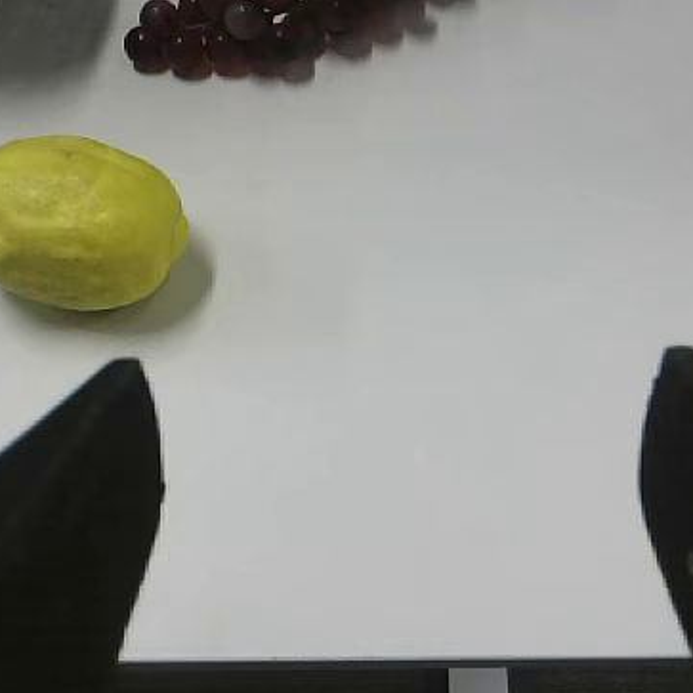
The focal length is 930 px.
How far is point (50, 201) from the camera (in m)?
0.329
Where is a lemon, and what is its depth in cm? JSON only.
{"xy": [77, 224], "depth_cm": 32.7}
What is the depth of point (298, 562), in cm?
32.1
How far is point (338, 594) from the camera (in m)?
0.316
